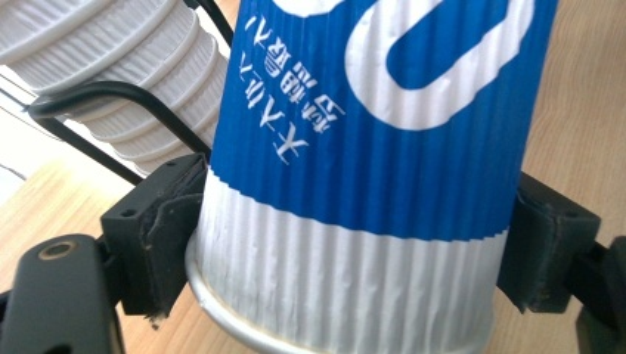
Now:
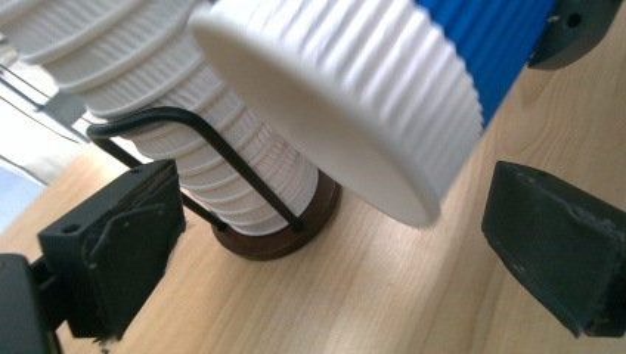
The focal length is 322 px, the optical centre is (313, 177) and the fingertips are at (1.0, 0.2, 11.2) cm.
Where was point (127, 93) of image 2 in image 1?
[65, 65]
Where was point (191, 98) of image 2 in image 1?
[139, 71]
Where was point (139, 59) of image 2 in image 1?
[74, 23]
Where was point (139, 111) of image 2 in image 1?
[80, 86]
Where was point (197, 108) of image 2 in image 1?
[146, 84]
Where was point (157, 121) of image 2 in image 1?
[101, 97]
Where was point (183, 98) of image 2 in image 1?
[130, 71]
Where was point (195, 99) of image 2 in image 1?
[144, 73]
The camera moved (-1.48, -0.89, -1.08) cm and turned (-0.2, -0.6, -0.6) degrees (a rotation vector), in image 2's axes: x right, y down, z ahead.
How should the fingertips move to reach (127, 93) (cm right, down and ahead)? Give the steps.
Same point in image 1: (65, 65)
Lens distortion: small
Without the rotation = (65, 65) rotated by (0.2, 0.6, 0.6) degrees = (71, 62)
Parallax in x = 71 - 127 = -56 px
Pixels from centre = 71 - 313 = -242 px
Depth = (focal length * move right - pixels from centre * move ahead) / parallax = (322 * (-1.48) - (-242) * (-1.08)) / (-56) = (-476.56 - 261.36) / (-56) = -737.92 / (-56) = 13.2 cm
Right of the camera = (x - centre x) * depth / focal length = (127 - 313) * 13.2 / 322 = -7.6 cm
Down from the camera = (y - centre y) * depth / focal length = (93 - 177) * 13.2 / 322 = -3.4 cm
From the fingertips = (right, down, depth) - fingertips = (-7.6, -3.4, 13.2) - (1.0, 0.2, 11.2) = (-8.6, -3.6, 2.0) cm
Between the fingers? no
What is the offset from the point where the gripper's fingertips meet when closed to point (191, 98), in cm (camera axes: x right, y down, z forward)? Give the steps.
Same point in image 1: (139, 71)
Lens distortion: small
Without the rotation = (139, 71) rotated by (0.2, 0.6, 0.6) degrees = (144, 69)
Parallax in x = 144 - 191 = -47 px
Pixels from centre = 144 - 313 = -169 px
Depth = (focal length * move right - pixels from centre * move ahead) / parallax = (322 * (-1.48) - (-169) * (-1.08)) / (-47) = (-476.56 - 182.52) / (-47) = -659.08 / (-47) = 14.0 cm
Right of the camera = (x - centre x) * depth / focal length = (191 - 313) * 14.0 / 322 = -5.3 cm
Down from the camera = (y - centre y) * depth / focal length = (98 - 177) * 14.0 / 322 = -3.4 cm
From the fingertips = (right, down, depth) - fingertips = (-5.3, -3.4, 14.0) - (1.0, 0.2, 11.2) = (-6.3, -3.6, 2.8) cm
Between the fingers? no
